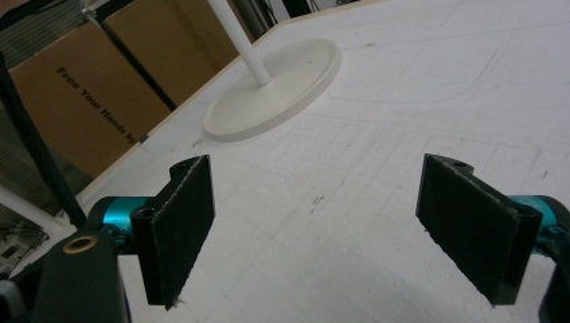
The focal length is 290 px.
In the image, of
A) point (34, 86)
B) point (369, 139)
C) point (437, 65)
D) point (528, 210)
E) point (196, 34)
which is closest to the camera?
point (528, 210)

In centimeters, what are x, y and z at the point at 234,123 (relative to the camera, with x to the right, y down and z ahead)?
(-6.1, -4.6, 35.4)

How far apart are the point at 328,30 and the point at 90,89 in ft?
5.336

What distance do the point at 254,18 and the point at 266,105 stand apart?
69.35 inches

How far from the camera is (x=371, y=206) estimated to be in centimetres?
18.4

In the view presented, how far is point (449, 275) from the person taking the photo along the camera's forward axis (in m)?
0.135

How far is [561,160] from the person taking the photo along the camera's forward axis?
5.80 inches

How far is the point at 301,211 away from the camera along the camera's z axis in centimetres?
21.1

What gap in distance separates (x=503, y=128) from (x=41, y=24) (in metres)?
2.548

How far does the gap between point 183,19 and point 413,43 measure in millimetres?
1763

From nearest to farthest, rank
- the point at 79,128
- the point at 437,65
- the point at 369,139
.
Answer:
the point at 369,139 < the point at 437,65 < the point at 79,128

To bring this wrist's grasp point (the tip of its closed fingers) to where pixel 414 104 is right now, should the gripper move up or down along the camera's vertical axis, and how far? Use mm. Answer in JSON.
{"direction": "up", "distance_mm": 52}

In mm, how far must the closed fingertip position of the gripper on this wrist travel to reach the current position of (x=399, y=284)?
79

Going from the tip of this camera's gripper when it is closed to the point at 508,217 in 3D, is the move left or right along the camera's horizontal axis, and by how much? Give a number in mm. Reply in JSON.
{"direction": "right", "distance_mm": 41}

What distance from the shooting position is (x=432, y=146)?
195mm

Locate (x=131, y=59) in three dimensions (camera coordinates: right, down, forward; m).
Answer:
(-0.890, -0.586, 1.683)

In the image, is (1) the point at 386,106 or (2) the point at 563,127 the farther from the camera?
(1) the point at 386,106

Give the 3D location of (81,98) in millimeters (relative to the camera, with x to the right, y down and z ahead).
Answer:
(-1118, -341, 1594)

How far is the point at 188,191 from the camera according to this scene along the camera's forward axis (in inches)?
3.38

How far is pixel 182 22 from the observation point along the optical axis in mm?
1736

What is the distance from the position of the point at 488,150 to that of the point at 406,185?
0.166 feet

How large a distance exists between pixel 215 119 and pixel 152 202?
332 mm

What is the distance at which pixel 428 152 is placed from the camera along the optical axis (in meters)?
0.193

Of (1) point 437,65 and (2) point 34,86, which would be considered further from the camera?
(2) point 34,86

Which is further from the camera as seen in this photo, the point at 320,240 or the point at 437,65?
the point at 437,65

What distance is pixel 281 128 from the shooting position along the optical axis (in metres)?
0.312

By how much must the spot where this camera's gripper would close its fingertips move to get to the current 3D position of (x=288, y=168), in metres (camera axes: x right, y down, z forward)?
(-0.006, 0.000, 0.143)
